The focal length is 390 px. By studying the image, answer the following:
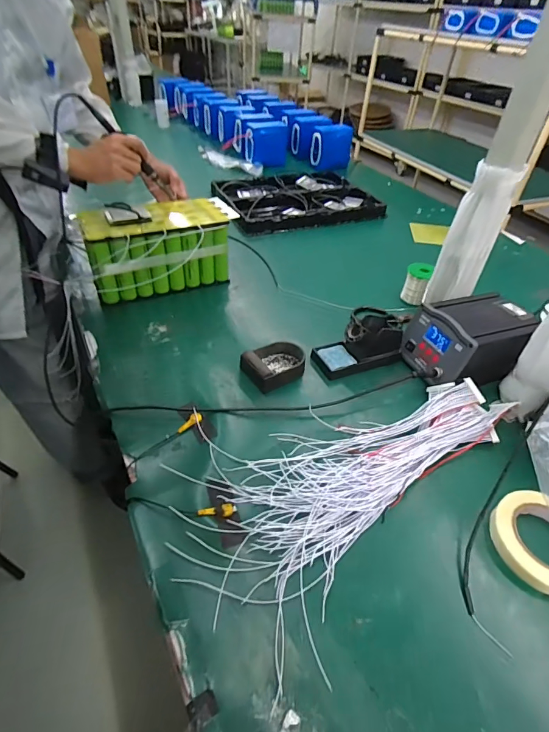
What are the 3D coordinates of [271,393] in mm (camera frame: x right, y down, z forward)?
(-5, 44, 642)

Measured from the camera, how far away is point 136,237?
2.397ft

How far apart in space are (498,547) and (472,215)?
473mm

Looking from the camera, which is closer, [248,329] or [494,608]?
[494,608]

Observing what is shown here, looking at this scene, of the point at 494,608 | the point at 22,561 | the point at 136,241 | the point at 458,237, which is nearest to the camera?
the point at 494,608

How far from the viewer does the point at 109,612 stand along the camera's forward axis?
108.4cm

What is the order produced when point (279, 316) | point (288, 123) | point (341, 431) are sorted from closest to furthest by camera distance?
point (341, 431) < point (279, 316) < point (288, 123)

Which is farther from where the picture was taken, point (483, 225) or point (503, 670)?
point (483, 225)

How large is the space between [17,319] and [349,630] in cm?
89.8

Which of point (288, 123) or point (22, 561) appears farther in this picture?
point (288, 123)

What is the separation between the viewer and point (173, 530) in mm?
444

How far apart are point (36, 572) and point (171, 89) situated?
2042 mm

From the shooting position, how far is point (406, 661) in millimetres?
380

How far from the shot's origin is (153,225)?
2.507 feet

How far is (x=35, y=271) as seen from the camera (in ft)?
2.95

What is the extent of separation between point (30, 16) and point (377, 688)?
1174 millimetres

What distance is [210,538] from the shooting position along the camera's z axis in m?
0.44

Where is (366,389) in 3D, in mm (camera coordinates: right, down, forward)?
(150, 38, 646)

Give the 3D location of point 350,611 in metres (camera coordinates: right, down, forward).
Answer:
(0.078, 0.253, 0.408)

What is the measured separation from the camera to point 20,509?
3.693 ft

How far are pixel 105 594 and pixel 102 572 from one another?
5.6cm

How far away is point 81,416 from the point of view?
1.06m

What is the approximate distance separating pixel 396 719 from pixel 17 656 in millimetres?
1018
